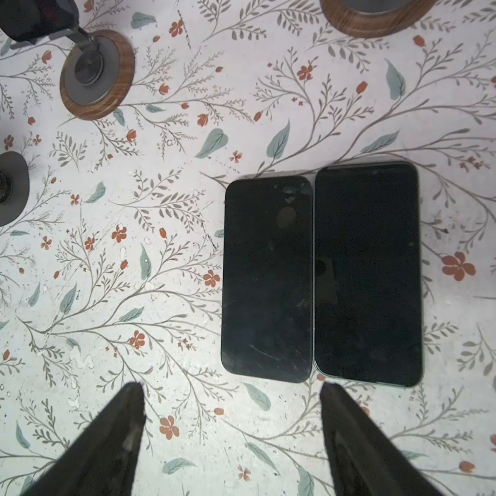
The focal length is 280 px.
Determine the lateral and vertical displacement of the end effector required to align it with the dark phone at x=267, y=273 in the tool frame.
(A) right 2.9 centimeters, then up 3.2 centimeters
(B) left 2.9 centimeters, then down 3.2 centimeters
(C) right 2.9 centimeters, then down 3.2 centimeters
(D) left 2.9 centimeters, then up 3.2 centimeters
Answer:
C
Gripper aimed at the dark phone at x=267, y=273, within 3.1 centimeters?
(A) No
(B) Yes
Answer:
A
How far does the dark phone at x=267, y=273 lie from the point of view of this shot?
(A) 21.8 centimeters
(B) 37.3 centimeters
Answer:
A
